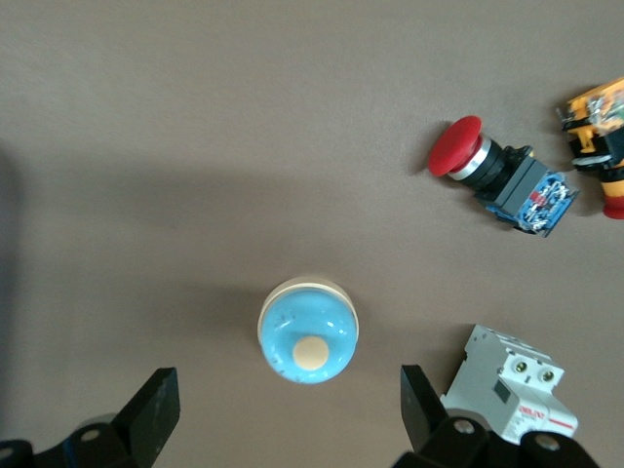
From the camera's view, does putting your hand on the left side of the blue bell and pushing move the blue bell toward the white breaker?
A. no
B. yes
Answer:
B
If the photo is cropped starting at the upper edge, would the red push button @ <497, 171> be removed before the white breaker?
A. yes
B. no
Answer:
A
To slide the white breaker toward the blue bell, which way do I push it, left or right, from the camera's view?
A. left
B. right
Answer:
A
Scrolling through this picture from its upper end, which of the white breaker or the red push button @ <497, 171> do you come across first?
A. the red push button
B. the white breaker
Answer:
A
